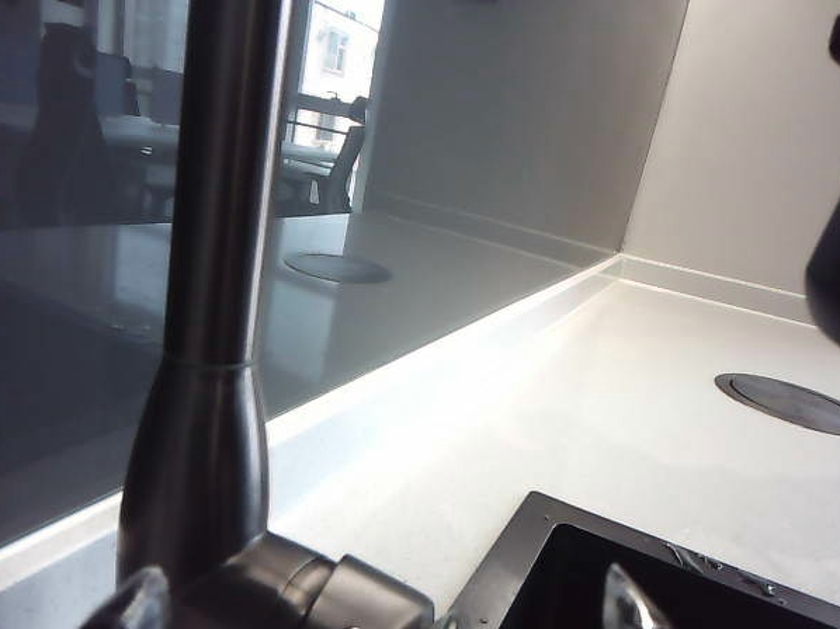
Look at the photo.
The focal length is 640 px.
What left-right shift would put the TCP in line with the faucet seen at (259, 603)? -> left: 3.9 centimeters
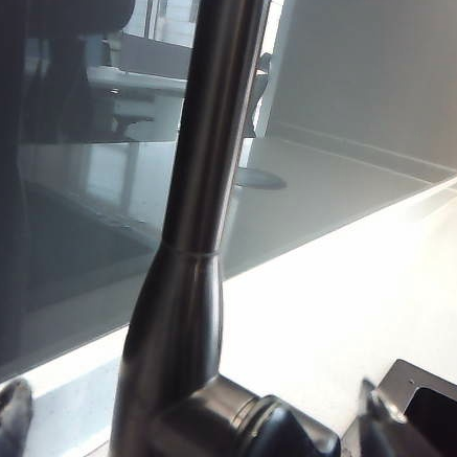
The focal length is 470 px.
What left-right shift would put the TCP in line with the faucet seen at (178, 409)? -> left: 1.4 centimeters
